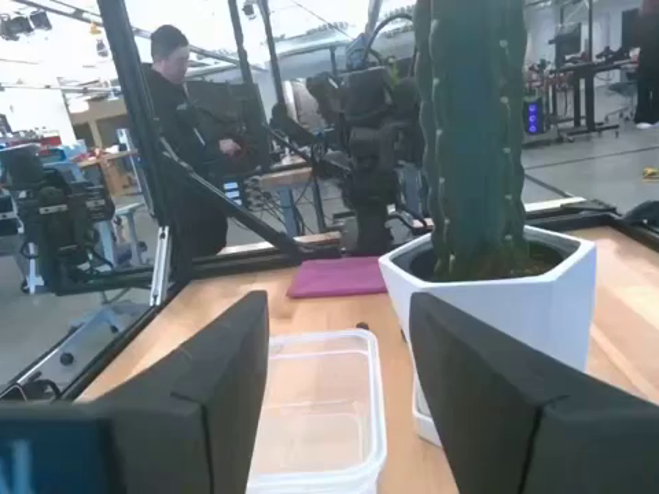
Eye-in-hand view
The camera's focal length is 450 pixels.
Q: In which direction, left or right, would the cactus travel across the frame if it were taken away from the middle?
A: right
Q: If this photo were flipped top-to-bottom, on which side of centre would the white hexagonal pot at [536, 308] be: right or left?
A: right
